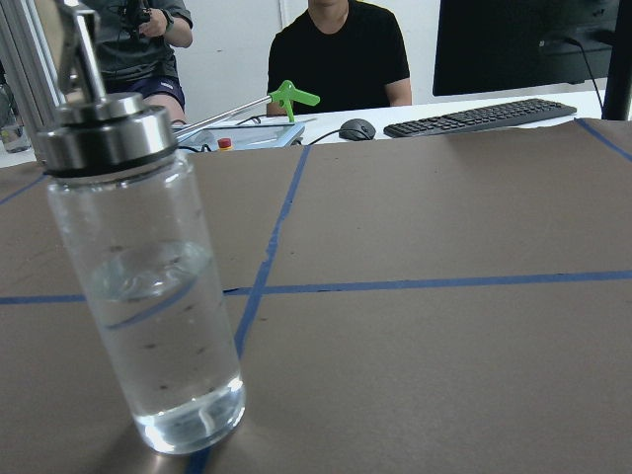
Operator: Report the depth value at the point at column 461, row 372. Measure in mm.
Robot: 266 millimeters
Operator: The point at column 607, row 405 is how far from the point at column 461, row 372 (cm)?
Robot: 7.4 centimeters
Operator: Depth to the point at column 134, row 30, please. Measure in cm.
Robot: 162.8 centimeters
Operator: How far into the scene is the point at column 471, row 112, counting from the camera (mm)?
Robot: 1140 millimeters
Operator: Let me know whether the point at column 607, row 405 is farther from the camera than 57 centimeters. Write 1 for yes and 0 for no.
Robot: 0
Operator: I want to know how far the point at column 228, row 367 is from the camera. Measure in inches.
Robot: 9.3 inches
